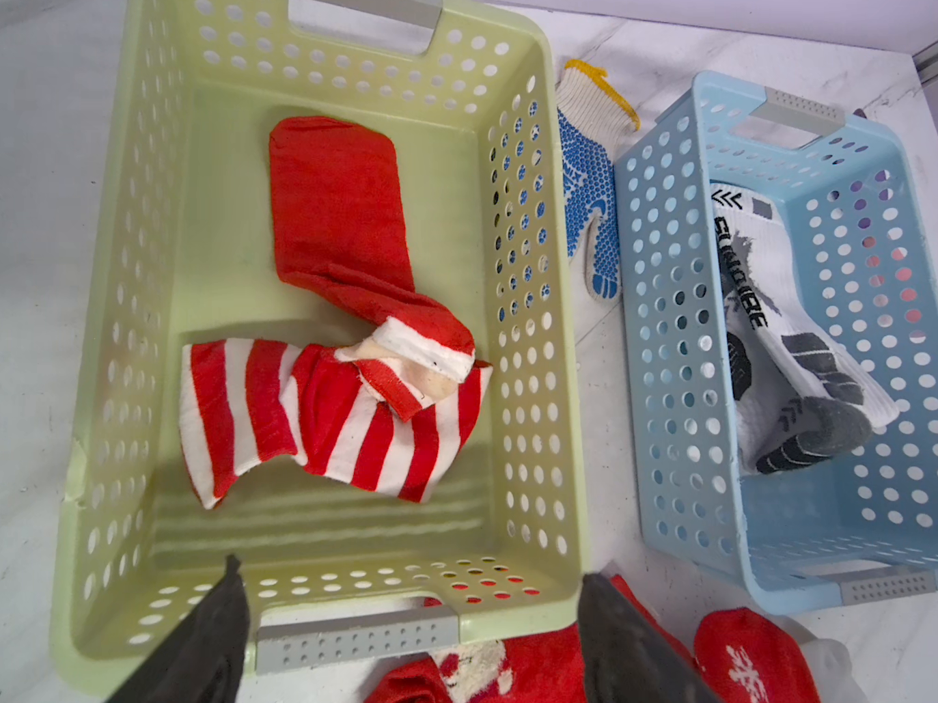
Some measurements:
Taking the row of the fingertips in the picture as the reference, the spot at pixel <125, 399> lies above it.
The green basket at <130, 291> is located 17.6 centimeters from the end effector's fingertips.
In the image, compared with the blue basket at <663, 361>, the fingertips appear lower.
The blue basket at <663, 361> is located 26.0 centimeters from the end effector's fingertips.
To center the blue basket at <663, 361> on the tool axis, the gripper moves 15.8 centimeters right and 5.9 centimeters down.
